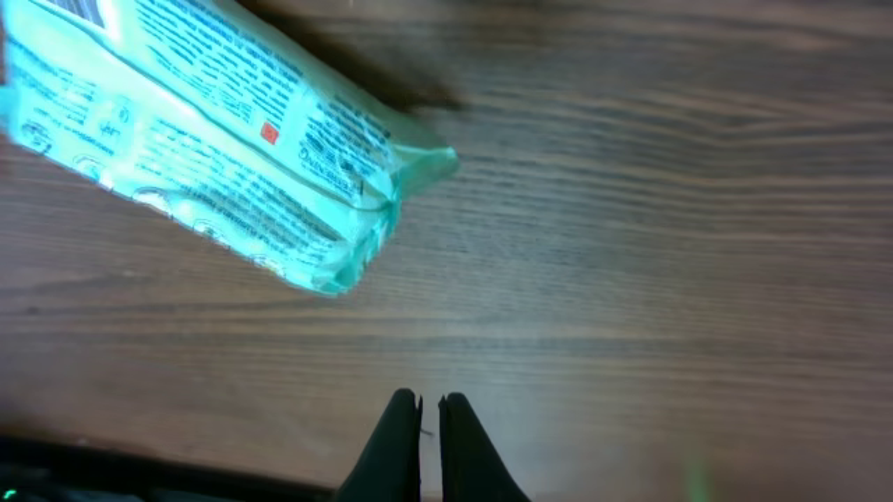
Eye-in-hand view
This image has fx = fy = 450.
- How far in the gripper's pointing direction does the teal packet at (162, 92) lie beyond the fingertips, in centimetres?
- 5 centimetres
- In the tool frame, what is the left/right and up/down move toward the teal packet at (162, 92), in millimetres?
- left: 73 millimetres, up: 60 millimetres
